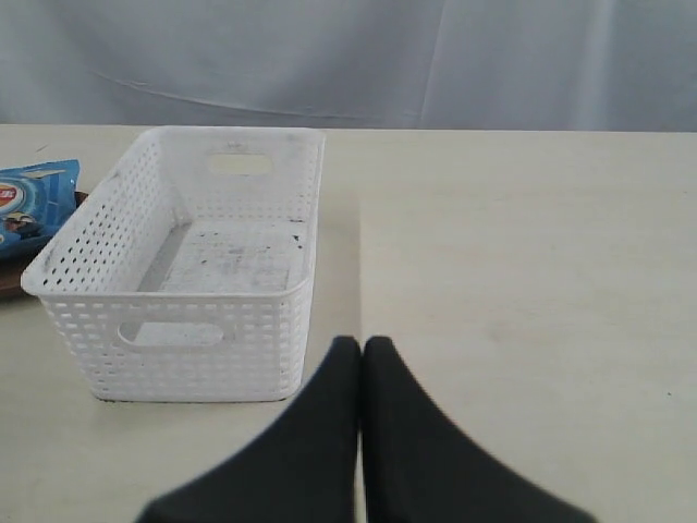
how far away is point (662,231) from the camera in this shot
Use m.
~0.494 metres
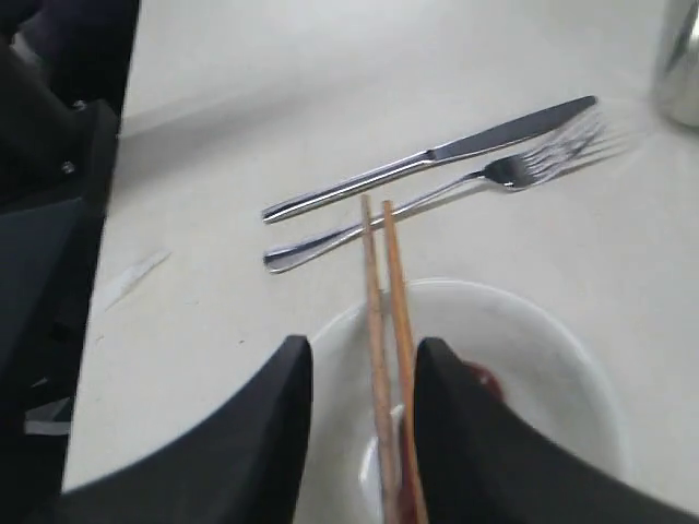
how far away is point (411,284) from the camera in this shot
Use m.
~0.227 metres
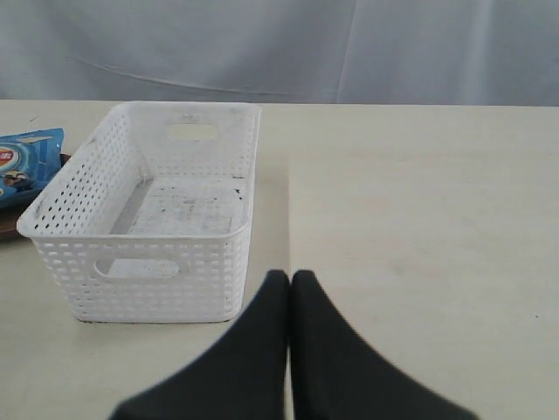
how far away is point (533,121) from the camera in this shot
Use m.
~0.633 metres
